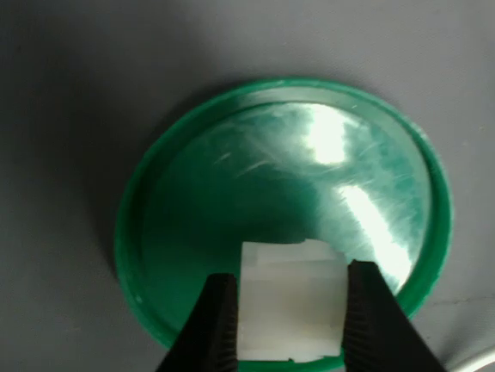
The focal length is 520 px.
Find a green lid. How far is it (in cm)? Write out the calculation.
Position in the image: (284, 217)
Endpoints: (116, 225), (447, 185)
Span in pixels = √((447 - 116)² + (225 - 185)²) = 333 px
Physical span ≈ 8.3 cm
Depth = focal length · physical span / span in pixels = 520 · 8.3 / 333 = 13.0 cm
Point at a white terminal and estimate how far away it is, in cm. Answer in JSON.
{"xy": [289, 298], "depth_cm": 11.4}
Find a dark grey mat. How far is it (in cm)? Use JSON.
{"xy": [78, 63], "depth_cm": 11.6}
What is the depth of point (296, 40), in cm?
11.8
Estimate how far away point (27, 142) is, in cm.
12.2
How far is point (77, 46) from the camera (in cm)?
11.4
